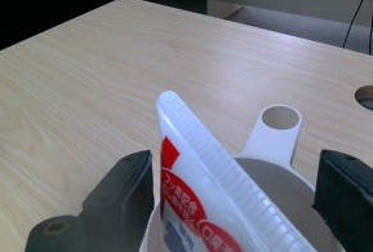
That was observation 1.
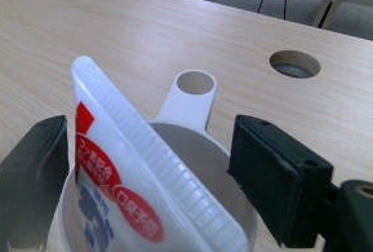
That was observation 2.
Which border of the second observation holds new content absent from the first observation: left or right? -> right
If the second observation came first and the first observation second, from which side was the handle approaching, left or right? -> left
